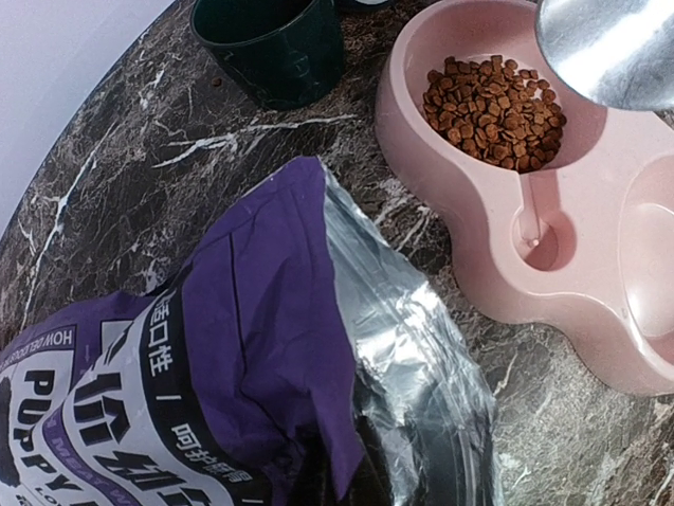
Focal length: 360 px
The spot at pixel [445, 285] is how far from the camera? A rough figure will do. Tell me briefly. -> It's roughly 209 mm from the lens.
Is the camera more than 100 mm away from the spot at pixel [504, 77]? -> yep
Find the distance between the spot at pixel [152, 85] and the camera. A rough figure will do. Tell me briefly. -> 290 mm or so.
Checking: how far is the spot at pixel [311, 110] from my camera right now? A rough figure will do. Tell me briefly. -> That's 247 mm.
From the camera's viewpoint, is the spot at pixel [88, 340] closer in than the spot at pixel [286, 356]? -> nope
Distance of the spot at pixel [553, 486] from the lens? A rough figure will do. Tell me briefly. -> The depth is 171 mm.
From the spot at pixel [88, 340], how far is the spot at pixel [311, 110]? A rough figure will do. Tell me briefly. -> Around 204 mm.
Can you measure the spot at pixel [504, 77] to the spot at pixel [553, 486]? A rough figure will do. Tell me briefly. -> Roughly 271 mm in a straight line.
